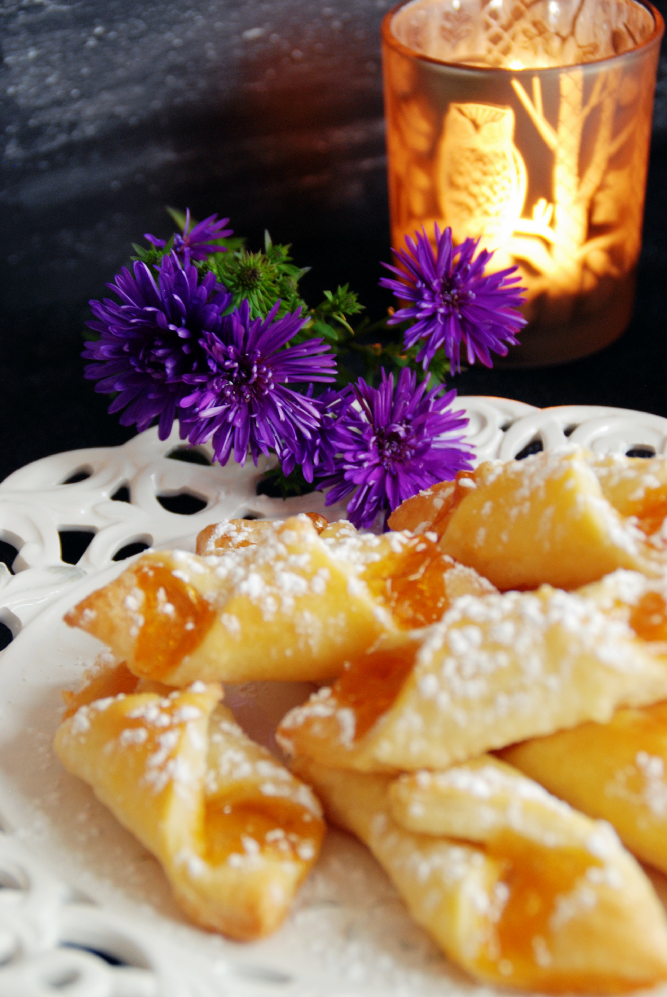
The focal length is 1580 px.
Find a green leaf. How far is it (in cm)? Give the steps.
Location: (284, 483)
Edges: (259, 483), (314, 486)
Apparent span = √((314 - 259)² + (486 - 483)²) = 55 px
Physical span ≈ 1.3 cm
Distance from the camera = focal length × physical span / apparent span = 1580 × 1.3 / 55 = 37.3 cm
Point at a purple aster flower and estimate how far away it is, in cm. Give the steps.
Location: (152, 339)
Edges: (123, 423), (186, 253)
Apparent span = √((186 - 123)² + (423 - 253)²) = 181 px
Physical span ≈ 4.0 cm
Distance from the camera = focal length × physical span / apparent span = 1580 × 4.0 / 181 = 34.9 cm
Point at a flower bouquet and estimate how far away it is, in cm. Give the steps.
Location: (302, 359)
Edges: (93, 338), (491, 365)
Apparent span = √((491 - 93)² + (365 - 338)²) = 399 px
Physical span ≈ 9.0 cm
Distance from the camera = focal length × physical span / apparent span = 1580 × 9.0 / 399 = 35.6 cm
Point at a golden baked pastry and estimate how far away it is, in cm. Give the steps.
Location: (271, 603)
Edges: (71, 624), (484, 579)
Apparent span = √((484 - 71)² + (624 - 579)²) = 415 px
Physical span ≈ 7.8 cm
Distance from the camera = focal length × physical span / apparent span = 1580 × 7.8 / 415 = 29.7 cm
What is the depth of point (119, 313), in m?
0.350
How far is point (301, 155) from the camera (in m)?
0.508
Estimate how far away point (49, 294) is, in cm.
50.9
